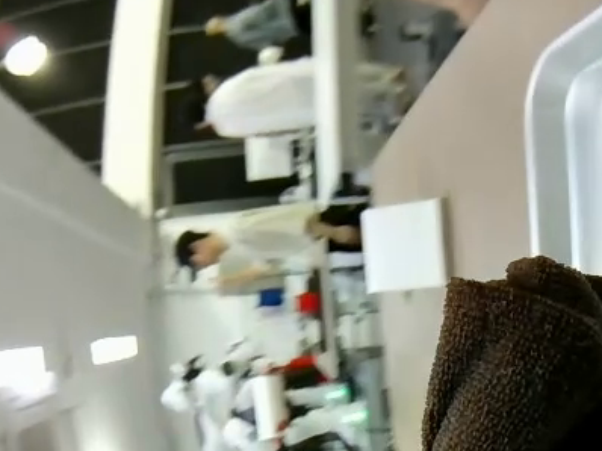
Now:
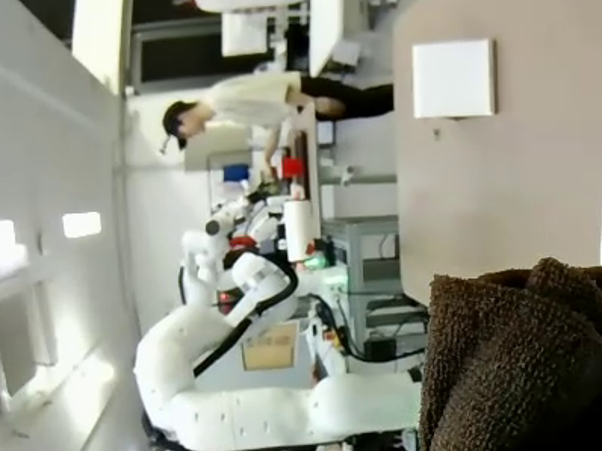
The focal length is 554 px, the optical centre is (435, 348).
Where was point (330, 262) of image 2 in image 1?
[351, 396]
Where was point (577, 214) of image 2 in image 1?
hidden
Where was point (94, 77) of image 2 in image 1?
[123, 201]
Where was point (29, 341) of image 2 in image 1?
out of view
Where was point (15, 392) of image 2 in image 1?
out of view
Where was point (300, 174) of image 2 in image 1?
[315, 313]
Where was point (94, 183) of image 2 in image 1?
[126, 308]
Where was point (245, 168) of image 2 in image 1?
[280, 293]
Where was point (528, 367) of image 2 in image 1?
moved
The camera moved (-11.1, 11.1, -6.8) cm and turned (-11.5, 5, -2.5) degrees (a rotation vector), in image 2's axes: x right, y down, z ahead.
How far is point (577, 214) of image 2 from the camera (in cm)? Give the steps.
Match in image 1: hidden, so can't triangulate
Estimated depth ≈ 56.9 cm
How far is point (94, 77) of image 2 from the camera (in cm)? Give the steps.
Match in image 1: (123, 201)
Lens distortion: too large to triangulate
Estimated depth ≈ 410.9 cm
